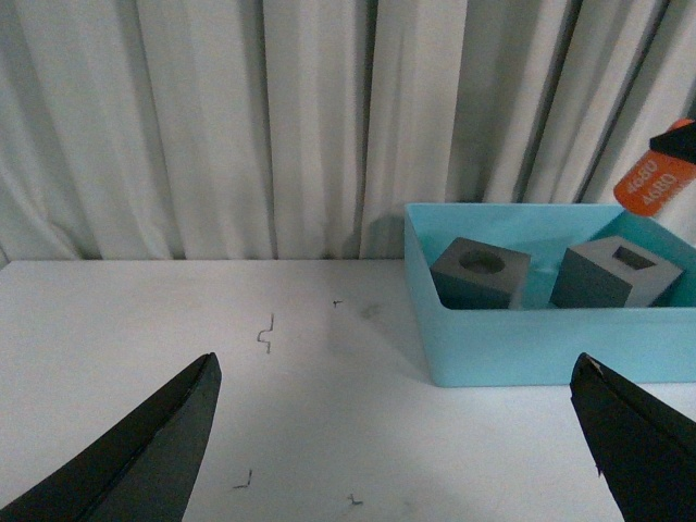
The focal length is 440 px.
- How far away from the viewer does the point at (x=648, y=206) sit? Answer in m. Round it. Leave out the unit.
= 0.31
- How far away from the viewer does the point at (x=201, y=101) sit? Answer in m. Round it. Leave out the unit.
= 0.50
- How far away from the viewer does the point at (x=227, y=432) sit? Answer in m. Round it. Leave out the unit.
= 0.39
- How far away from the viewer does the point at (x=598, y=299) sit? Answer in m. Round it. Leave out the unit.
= 0.49
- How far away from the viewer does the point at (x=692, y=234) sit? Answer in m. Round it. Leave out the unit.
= 0.65
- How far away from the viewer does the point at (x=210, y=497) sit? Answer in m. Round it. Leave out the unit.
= 0.34
